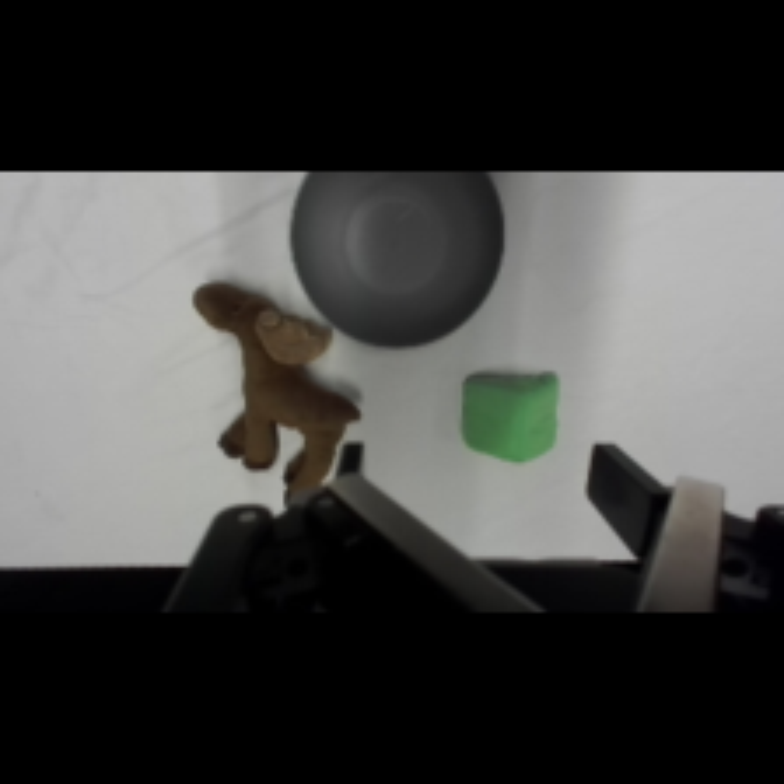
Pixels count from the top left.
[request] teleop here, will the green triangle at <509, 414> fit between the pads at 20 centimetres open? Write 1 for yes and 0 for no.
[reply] 1
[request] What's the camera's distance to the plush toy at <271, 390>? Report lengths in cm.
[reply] Estimated at 39.2 centimetres.
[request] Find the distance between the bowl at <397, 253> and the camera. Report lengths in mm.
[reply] Close to 391 millimetres.
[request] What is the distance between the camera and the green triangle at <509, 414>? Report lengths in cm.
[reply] Approximately 42.1 centimetres.
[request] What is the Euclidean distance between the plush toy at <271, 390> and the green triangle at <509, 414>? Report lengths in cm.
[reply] Approximately 23.1 centimetres.
